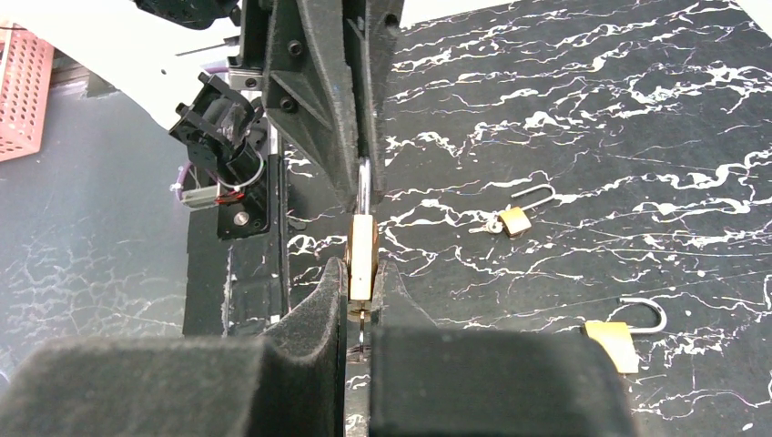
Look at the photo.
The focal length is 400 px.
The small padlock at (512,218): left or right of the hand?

Looks like right.

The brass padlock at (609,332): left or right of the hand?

Looks like right.

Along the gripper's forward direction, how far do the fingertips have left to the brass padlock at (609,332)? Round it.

Close to 8 centimetres.

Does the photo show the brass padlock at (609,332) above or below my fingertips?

In the photo, the brass padlock at (609,332) is below the fingertips.

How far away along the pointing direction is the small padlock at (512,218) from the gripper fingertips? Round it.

That'd be 21 centimetres.

